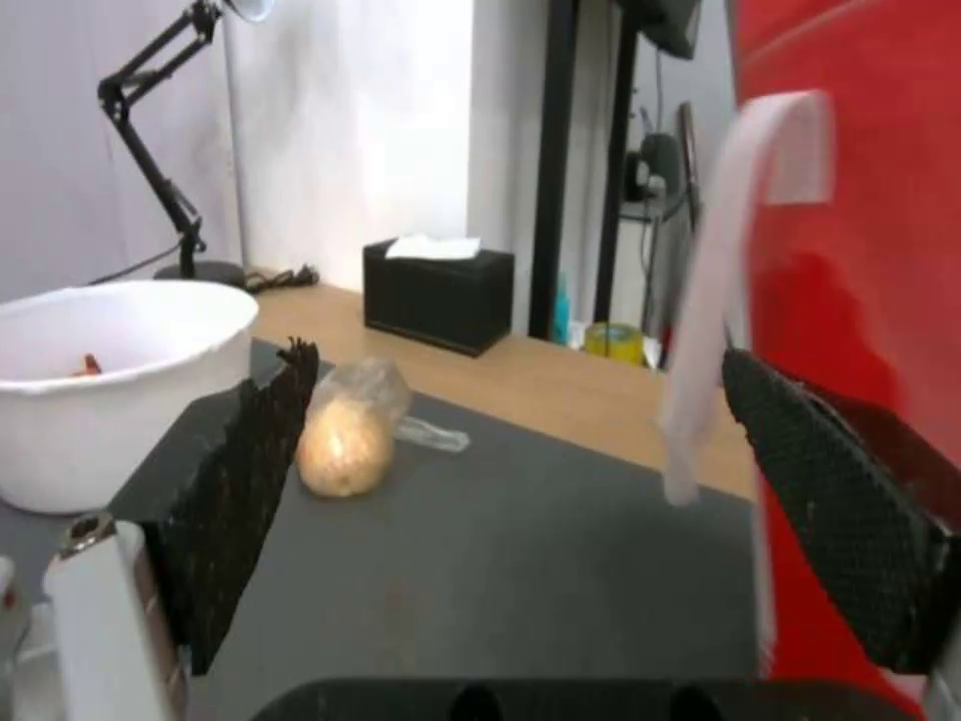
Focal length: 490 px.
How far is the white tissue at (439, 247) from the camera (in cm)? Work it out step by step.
True size: about 13.1 cm
Opposite edges: (391, 246), (479, 248)
Apparent size = sqrt((479 - 391)^2 + (248 - 246)^2) = 88 px
Distance = focal length * true size / apparent size = 490 * 13.1 / 88 = 72.9 cm
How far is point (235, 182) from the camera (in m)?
0.998
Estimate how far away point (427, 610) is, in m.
0.331
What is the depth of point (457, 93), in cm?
75.5
